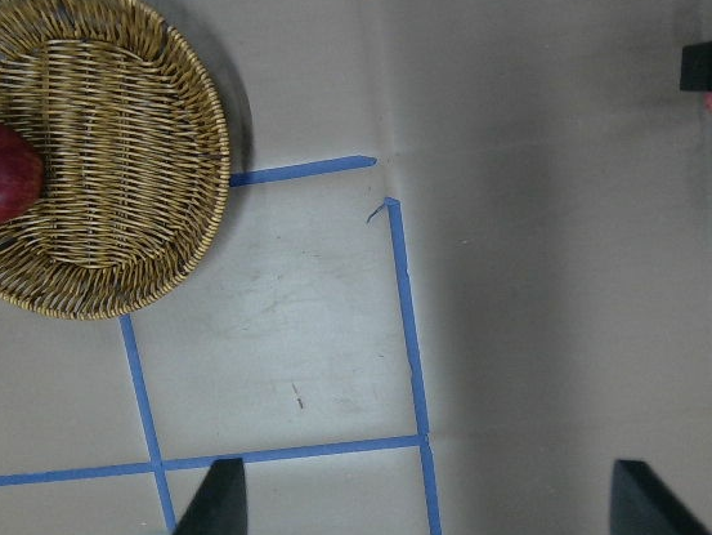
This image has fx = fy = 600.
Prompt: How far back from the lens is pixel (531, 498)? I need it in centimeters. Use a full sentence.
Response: The estimated depth of pixel (531, 498) from the camera is 51.2 cm.

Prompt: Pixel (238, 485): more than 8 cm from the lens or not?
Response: Yes.

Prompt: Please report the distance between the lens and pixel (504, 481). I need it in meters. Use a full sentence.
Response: Pixel (504, 481) appears at a camera distance of 0.511 m.

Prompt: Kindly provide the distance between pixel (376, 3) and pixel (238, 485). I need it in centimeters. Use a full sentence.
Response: Pixel (376, 3) and pixel (238, 485) are 39.3 cm apart.

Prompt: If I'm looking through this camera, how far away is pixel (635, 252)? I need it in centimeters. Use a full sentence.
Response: Along the camera's viewing axis, pixel (635, 252) is 46.1 cm out.

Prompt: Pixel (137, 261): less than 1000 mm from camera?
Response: Yes.

